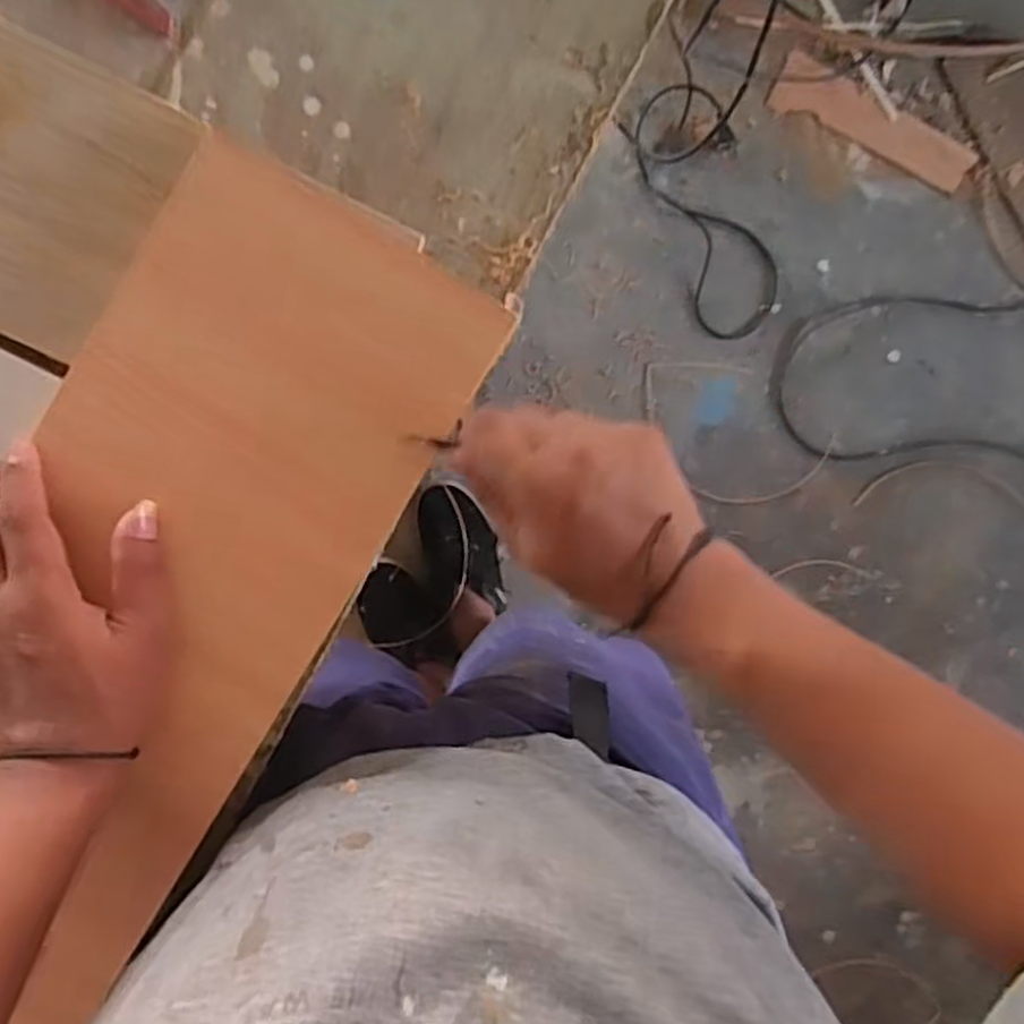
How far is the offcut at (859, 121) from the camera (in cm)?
124.3
